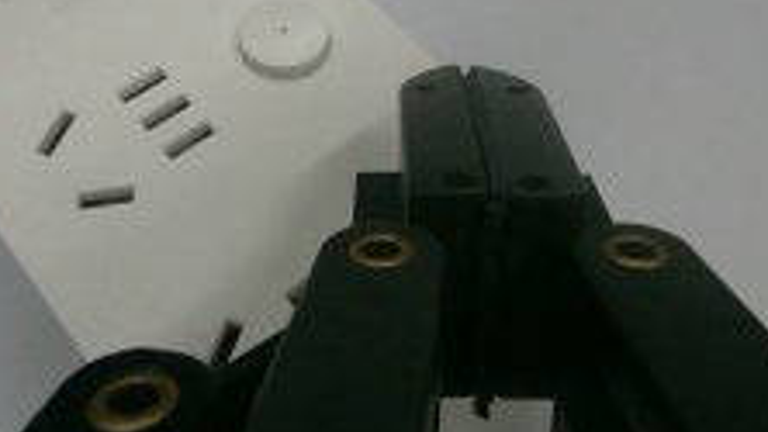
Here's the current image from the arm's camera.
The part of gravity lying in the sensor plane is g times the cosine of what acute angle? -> 64 degrees
